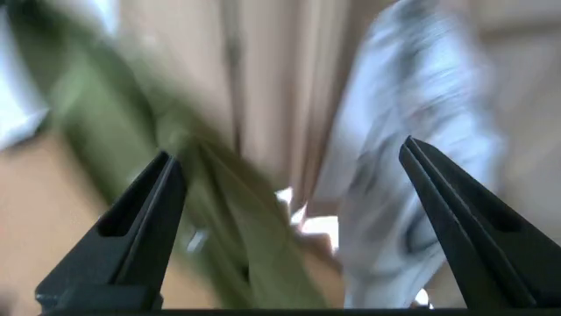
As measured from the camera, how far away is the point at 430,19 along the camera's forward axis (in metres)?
0.391
